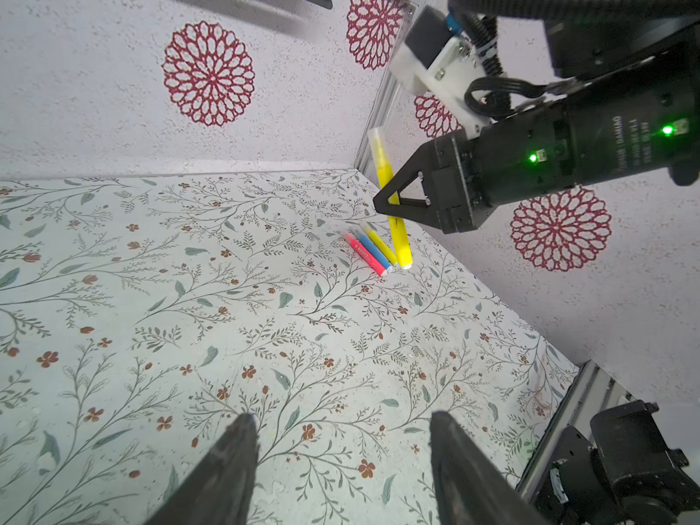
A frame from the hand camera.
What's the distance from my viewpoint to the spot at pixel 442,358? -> about 47.8 centimeters
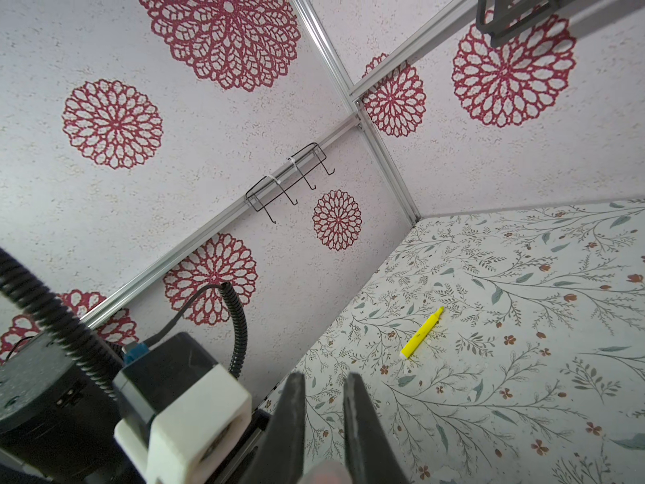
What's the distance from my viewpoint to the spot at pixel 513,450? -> about 30.6 centimeters
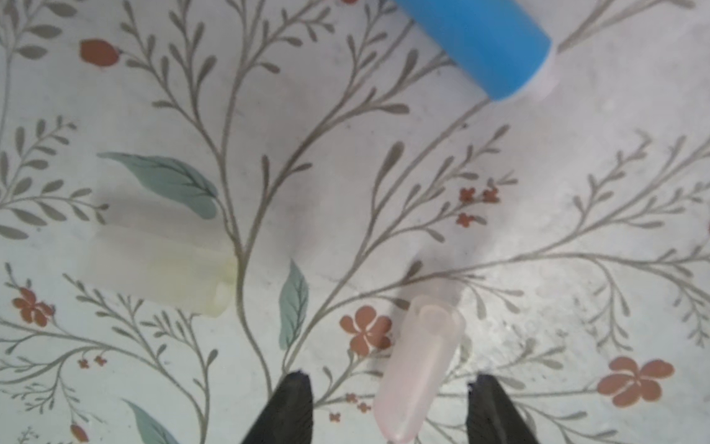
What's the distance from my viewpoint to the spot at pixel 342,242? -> about 11.4 centimeters
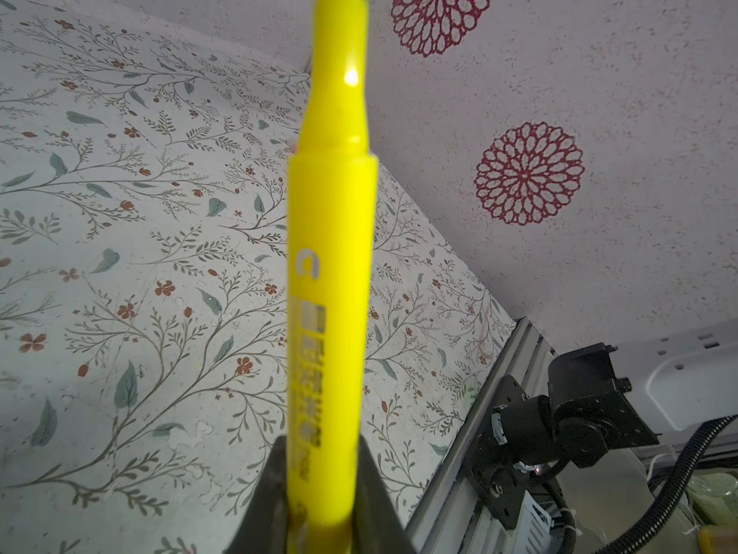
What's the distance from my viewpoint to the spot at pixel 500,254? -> about 67.8 centimeters
